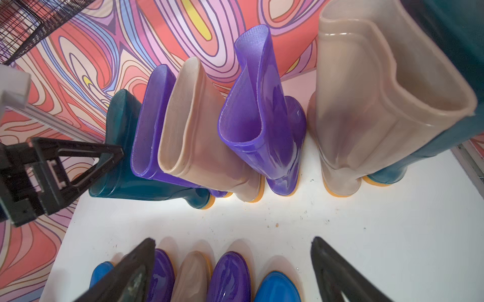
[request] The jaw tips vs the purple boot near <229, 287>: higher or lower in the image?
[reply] In the image, the jaw tips appear higher than the purple boot near <229, 287>.
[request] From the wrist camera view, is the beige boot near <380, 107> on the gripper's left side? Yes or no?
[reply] No.
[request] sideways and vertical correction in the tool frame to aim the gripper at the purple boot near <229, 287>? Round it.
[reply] Left: 1 centimeter and down: 25 centimeters.
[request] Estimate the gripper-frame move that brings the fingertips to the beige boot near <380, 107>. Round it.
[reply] It's 11 centimeters to the right, 6 centimeters up and 7 centimeters forward.
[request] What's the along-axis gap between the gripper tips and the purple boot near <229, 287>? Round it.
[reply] About 10 centimeters.
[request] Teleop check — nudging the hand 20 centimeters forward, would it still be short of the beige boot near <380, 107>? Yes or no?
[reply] No.
